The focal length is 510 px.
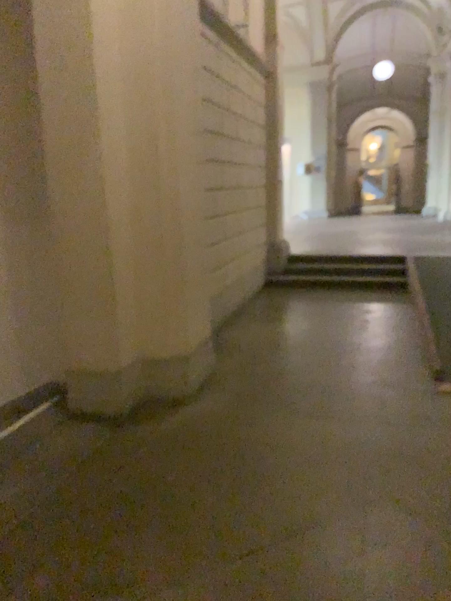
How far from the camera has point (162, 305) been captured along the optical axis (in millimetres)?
3465

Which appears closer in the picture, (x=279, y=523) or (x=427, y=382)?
(x=279, y=523)

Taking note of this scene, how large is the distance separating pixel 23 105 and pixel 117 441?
2.34 meters

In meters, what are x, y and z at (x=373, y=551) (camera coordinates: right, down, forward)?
(0.61, 1.06, 2.09)

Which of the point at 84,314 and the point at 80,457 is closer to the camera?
the point at 80,457

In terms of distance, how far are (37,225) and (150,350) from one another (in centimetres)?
122

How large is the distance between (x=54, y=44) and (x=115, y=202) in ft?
3.13

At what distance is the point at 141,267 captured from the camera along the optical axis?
3404 mm

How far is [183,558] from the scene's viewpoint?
2.07 meters

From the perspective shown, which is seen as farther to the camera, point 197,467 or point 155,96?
point 155,96

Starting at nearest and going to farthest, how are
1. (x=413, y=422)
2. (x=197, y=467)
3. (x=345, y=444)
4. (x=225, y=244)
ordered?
(x=197, y=467) → (x=345, y=444) → (x=413, y=422) → (x=225, y=244)

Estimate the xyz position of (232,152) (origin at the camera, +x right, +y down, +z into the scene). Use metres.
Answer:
(0.08, -1.34, 4.81)

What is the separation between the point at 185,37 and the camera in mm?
3158

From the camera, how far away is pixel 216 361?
4270 mm

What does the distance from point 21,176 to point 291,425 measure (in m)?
2.50

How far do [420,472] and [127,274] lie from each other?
210 centimetres

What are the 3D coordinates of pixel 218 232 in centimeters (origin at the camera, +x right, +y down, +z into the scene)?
(-5, -51, 420)

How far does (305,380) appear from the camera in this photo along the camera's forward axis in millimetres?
3924

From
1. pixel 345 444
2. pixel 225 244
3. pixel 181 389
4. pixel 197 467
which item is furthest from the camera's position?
pixel 225 244

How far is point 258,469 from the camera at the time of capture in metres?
2.70

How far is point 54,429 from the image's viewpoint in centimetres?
323

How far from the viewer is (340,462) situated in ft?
9.03

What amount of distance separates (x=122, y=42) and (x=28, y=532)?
274 centimetres
